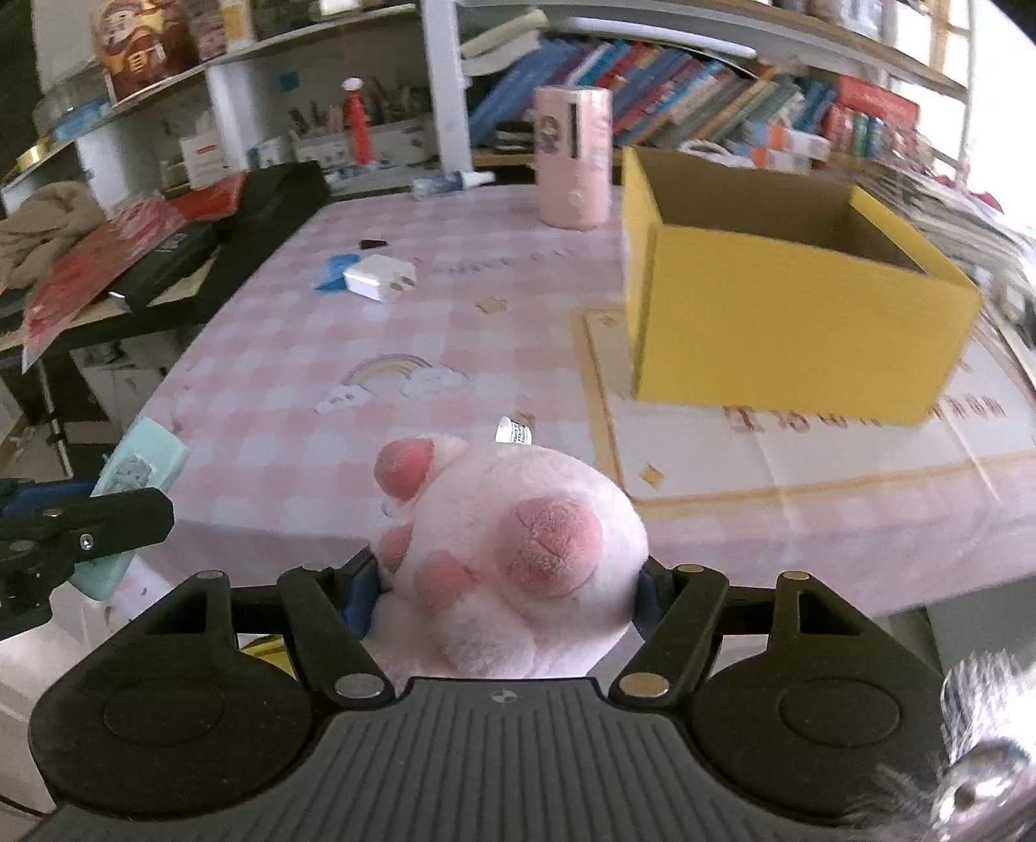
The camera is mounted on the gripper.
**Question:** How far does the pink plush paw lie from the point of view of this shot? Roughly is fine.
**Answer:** The pink plush paw lies at roughly 91 millimeters from the camera.

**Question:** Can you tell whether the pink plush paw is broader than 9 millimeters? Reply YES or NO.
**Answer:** YES

